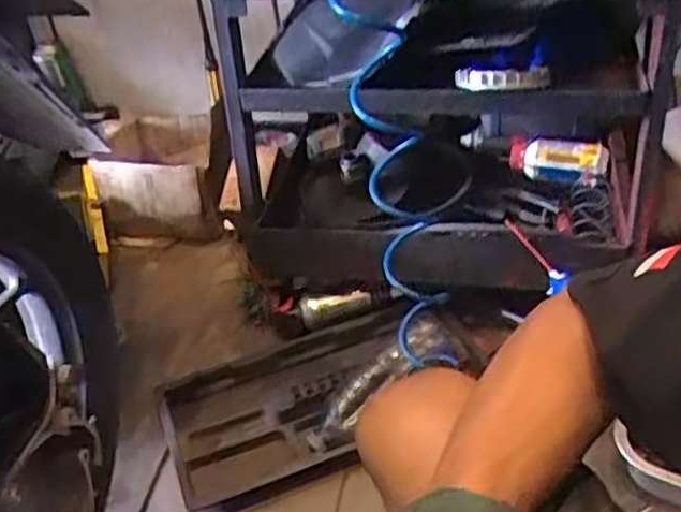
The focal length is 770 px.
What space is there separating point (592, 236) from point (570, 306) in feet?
2.187

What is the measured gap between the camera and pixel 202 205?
1.316 m

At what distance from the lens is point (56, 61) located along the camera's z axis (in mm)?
1500

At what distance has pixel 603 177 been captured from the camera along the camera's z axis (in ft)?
3.865

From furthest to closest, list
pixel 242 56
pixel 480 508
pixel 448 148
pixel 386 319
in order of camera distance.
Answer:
1. pixel 448 148
2. pixel 386 319
3. pixel 242 56
4. pixel 480 508

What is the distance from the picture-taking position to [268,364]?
44.29 inches

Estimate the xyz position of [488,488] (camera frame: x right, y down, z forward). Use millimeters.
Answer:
(77, 122, 403)

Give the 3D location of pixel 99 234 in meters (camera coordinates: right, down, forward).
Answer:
(-0.427, -0.038, 1.373)

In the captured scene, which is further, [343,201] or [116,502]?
[343,201]

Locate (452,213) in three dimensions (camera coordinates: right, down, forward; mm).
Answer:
(165, -63, 1143)

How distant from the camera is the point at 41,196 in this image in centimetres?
105.1

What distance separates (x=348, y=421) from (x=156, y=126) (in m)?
0.745

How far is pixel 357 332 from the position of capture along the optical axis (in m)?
1.169

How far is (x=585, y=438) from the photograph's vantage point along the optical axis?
465mm

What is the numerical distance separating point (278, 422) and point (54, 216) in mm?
434

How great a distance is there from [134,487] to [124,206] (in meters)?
0.548

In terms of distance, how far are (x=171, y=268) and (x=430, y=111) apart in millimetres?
601

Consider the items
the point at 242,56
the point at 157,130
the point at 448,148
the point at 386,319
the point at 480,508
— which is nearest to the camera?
the point at 480,508

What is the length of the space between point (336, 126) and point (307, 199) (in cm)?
16.1

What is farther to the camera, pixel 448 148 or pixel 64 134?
pixel 448 148

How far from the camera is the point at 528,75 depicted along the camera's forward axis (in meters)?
0.920

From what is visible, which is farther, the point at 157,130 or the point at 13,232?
the point at 157,130

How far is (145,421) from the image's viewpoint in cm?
110.1
